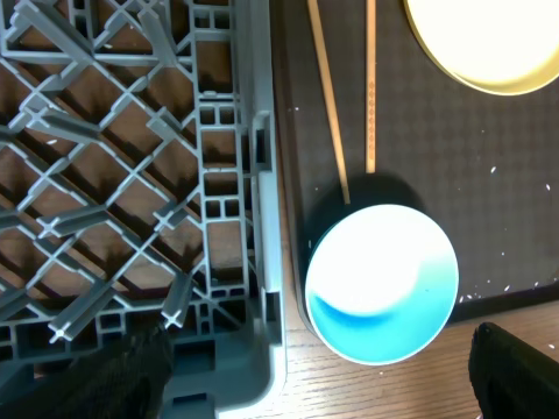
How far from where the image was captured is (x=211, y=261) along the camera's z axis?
0.291 m

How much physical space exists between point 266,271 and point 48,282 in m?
0.176

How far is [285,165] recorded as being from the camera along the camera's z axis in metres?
0.295

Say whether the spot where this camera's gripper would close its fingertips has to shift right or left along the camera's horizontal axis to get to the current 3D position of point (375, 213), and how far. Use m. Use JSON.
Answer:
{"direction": "right", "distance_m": 0.063}

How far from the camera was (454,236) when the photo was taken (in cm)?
32.5

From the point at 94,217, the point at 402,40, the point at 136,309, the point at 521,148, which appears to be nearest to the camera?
the point at 94,217

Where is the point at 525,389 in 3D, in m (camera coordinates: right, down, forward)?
(0.047, 0.035, 0.068)

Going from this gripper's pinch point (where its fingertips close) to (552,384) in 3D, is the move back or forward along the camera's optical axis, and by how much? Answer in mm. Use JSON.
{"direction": "back", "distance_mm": 35}

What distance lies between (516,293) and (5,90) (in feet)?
1.453

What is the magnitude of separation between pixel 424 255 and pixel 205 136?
194 mm

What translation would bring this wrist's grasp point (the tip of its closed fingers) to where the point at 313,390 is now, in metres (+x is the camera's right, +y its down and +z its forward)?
(0.021, 0.121, 0.225)

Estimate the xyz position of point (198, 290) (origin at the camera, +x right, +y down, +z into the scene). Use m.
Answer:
(-0.059, 0.060, 0.286)

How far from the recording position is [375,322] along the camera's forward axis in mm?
313

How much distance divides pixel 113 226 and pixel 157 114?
8.5 cm

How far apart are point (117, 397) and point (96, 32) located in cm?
25.9

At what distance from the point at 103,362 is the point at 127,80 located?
24.1cm

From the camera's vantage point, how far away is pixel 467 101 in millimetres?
317

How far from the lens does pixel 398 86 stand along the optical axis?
306mm

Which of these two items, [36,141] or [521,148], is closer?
[36,141]

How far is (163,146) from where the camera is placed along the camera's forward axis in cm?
27.5

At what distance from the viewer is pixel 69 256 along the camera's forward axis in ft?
0.898

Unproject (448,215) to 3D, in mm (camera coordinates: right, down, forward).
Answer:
(151, 6, 323)

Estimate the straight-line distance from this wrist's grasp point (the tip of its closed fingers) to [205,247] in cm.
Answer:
20.0

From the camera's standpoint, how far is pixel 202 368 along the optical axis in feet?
0.828

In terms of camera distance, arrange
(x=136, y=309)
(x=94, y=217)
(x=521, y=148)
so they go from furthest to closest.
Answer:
(x=521, y=148) > (x=136, y=309) > (x=94, y=217)

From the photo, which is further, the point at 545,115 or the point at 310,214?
the point at 545,115

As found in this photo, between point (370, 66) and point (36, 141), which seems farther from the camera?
point (370, 66)
